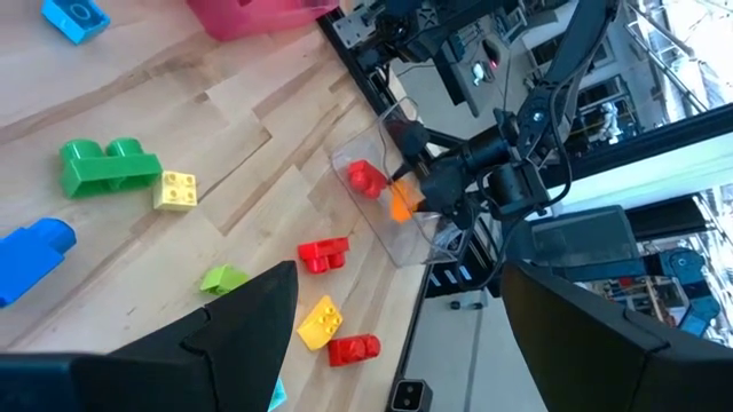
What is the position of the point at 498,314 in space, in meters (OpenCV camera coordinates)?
(1.089, 0.880, 3.116)

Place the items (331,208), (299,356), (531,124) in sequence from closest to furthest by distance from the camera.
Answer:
1. (299,356)
2. (531,124)
3. (331,208)

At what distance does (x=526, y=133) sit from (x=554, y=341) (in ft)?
1.480

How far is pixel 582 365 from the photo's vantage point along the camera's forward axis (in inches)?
2.86

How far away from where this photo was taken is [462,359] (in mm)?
2410

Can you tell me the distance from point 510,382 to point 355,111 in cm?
290.3

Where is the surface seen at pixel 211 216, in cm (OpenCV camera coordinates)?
(-16.3, 0.7, 38.1)

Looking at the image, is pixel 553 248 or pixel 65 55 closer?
pixel 65 55

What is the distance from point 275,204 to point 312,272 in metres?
0.096

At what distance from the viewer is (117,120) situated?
335 mm

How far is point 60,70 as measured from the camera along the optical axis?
1.018ft

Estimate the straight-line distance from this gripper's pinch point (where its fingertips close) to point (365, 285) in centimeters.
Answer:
44.8

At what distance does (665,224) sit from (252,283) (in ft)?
14.715

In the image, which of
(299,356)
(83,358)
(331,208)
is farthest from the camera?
(331,208)

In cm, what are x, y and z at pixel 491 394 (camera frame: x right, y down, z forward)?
(85.9, 129.5, 258.5)

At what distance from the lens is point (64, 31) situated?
0.314 m

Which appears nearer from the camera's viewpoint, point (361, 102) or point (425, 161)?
point (425, 161)

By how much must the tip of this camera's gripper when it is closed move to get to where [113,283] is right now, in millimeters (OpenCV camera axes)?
(-216, 40, 186)

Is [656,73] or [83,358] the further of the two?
[656,73]

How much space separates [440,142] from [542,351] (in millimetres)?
672

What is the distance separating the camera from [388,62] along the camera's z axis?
738mm

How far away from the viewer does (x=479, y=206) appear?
0.587 metres

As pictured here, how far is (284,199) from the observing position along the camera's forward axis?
1.544 feet

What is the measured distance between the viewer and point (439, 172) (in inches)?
21.34

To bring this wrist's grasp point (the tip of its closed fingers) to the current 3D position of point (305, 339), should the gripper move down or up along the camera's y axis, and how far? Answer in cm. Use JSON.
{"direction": "down", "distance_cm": 13.0}

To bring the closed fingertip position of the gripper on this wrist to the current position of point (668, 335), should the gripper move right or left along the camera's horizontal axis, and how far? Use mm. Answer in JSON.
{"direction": "right", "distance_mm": 41}

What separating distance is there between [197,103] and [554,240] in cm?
283.1
